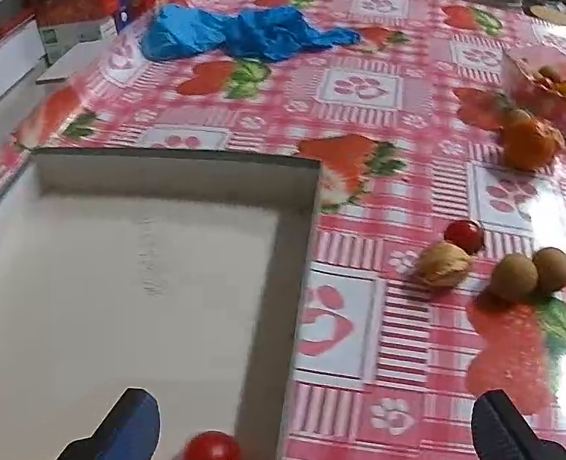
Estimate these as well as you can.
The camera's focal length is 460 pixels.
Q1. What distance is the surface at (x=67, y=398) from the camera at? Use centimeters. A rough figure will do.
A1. 20 cm

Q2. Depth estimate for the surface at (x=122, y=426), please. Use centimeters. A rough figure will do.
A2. 9 cm

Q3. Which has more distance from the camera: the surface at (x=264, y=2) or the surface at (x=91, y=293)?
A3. the surface at (x=264, y=2)

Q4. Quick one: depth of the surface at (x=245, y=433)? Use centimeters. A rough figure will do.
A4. 19 cm

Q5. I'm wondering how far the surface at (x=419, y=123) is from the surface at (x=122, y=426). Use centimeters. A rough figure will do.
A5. 33 cm

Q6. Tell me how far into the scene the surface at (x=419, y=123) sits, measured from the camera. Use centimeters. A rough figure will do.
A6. 35 cm

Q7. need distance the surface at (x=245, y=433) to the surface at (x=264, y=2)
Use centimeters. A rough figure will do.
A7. 55 cm

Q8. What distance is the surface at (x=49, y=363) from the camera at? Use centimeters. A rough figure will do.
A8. 21 cm

